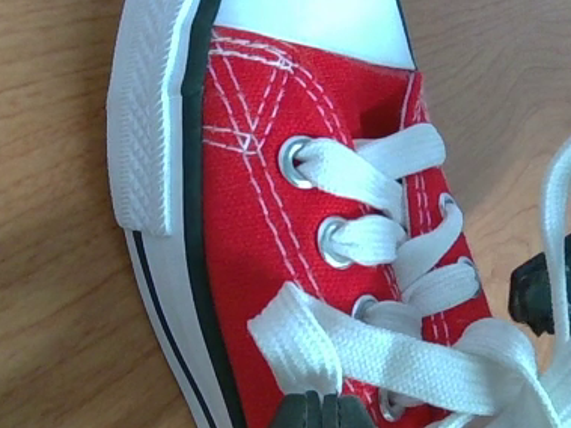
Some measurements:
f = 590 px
Pixel column 324, row 139 is less than 26 cm from camera, true?
Answer:
yep
Report the depth value at pixel column 240, row 163. Answer in cm.
Answer:
I'd estimate 10.7 cm.
How far back from the lens is pixel column 79, row 11 in cm?
Answer:
The camera is 13.4 cm from pixel column 79, row 11.
depth from camera for pixel column 190, row 53
Answer in cm.
Answer:
It's roughly 10.8 cm from the lens.
Checking: how far is pixel column 39, row 297 from pixel column 190, row 53 in cm?
Answer:
Around 5.5 cm, point to point.
